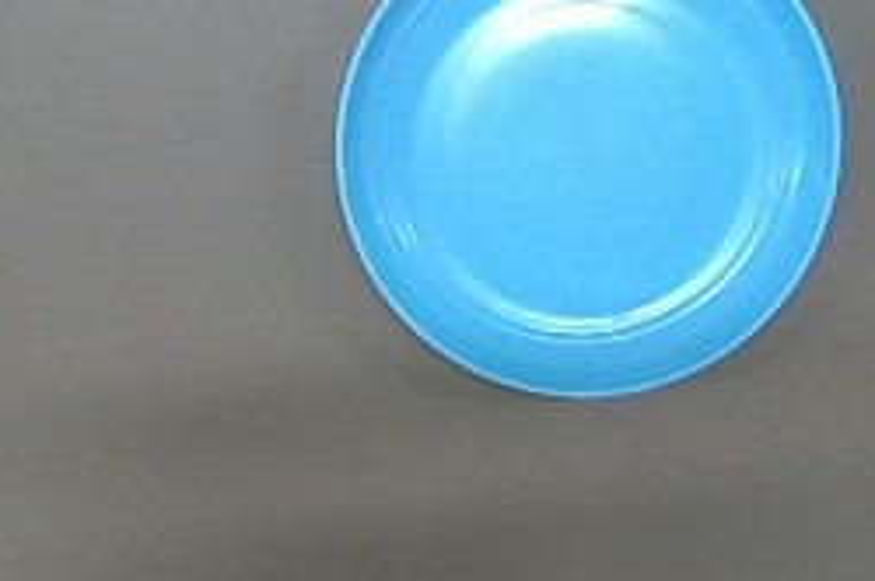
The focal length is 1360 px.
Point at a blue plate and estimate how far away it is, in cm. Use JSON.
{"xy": [586, 148], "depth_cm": 54.8}
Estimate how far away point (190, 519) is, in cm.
58.4
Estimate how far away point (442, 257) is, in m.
0.552
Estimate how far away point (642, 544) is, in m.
0.581
